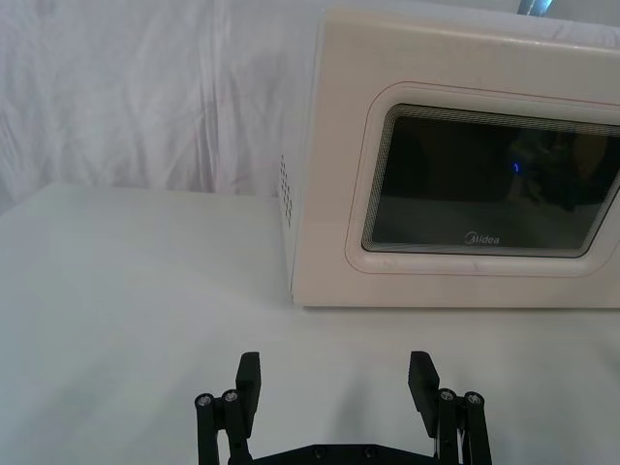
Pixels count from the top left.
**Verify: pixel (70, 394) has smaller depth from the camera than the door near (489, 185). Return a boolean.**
true

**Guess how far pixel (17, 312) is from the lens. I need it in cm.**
32.7 cm

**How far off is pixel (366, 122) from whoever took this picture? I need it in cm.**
27.0 cm

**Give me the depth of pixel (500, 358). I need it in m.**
0.332 m

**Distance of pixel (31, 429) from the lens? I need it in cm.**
23.7 cm

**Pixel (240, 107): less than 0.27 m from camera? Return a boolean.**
false

